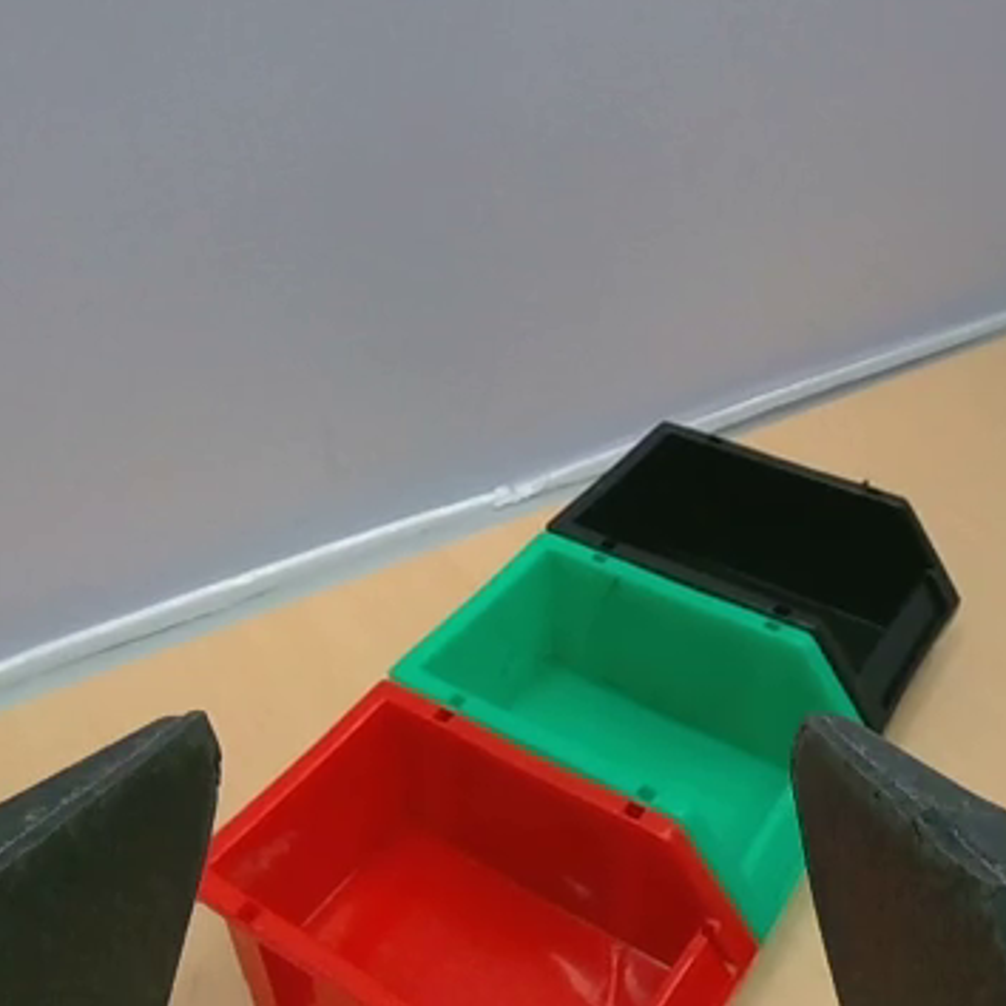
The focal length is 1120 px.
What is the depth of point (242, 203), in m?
0.515
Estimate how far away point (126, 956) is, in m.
0.119
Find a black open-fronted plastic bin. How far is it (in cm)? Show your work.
Location: (780, 538)
Edges: (629, 455), (932, 640)
Span in pixels = √((932 − 629)² + (640 − 455)²) = 355 px
Actual span ≈ 18.1 cm
Distance from the camera = focal length × actual span ÷ span in pixels = 1120 × 18.1 ÷ 355 = 57.1 cm
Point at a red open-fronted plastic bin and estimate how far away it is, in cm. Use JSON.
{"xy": [484, 922], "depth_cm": 46.2}
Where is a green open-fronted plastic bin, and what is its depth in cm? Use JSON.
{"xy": [646, 683], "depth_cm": 54.5}
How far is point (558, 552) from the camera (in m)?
0.528
